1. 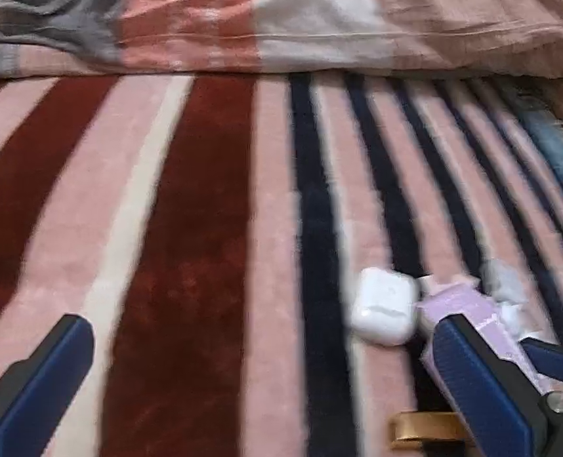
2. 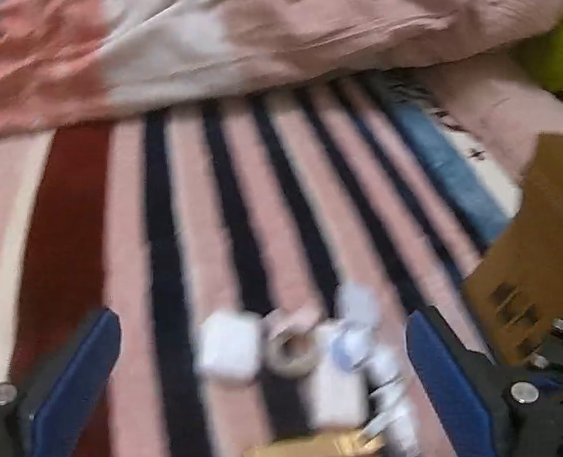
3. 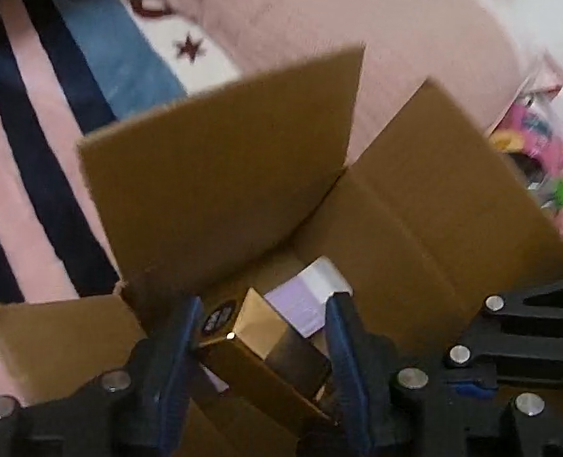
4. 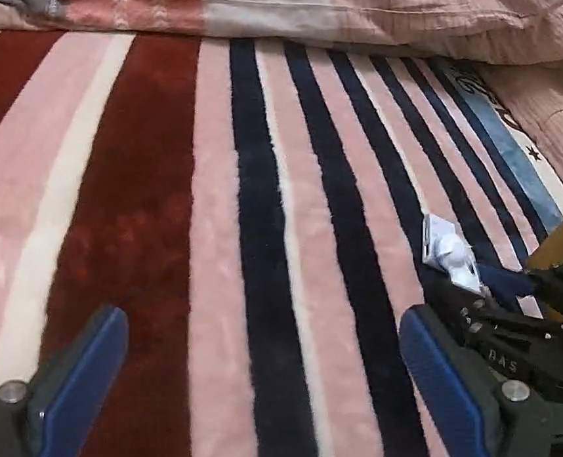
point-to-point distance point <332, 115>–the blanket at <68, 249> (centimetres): 28.4
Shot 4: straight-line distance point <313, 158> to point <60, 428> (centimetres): 29.6
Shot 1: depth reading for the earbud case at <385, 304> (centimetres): 24.4
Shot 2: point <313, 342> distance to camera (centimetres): 28.2
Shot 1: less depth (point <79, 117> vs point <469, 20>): point <79, 117>
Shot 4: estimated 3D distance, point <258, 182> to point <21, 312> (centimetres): 18.4
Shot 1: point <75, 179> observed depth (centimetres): 27.9
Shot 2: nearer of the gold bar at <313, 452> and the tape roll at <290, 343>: gold bar
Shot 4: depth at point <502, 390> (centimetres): 7.4
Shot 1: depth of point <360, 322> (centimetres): 23.8
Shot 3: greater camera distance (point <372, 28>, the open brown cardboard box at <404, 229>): point <372, 28>
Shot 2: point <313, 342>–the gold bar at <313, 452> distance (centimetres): 8.0
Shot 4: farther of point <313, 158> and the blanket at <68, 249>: point <313, 158>
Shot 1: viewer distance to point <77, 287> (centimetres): 22.2
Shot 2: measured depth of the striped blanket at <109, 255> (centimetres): 31.0
